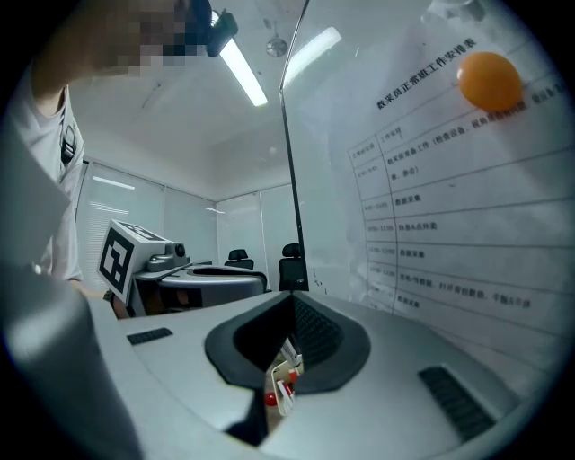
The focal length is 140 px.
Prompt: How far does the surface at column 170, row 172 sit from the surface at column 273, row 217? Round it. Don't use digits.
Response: One hundred ninety-nine centimetres.

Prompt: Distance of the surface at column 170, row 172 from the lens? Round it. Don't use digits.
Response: One hundred seventy-five centimetres.

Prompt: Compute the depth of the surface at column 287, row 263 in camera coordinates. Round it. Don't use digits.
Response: One hundred seventy-eight centimetres.

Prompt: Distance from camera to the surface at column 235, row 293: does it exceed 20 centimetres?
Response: Nope.

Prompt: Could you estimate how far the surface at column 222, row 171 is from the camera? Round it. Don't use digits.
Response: Two hundred seventy-one centimetres.

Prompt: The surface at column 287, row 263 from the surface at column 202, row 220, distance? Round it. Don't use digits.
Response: One hundred ninety centimetres.

